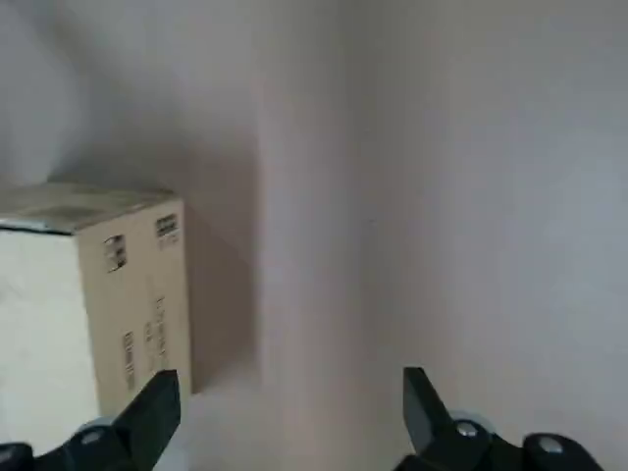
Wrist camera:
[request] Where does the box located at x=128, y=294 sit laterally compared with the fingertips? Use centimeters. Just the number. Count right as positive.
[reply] -20.9
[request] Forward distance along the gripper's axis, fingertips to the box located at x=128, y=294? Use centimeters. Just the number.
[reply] 27.8
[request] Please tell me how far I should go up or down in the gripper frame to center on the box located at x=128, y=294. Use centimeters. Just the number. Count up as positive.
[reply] -4.5
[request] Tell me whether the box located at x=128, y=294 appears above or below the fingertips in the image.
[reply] above
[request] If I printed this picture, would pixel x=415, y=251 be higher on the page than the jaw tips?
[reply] yes
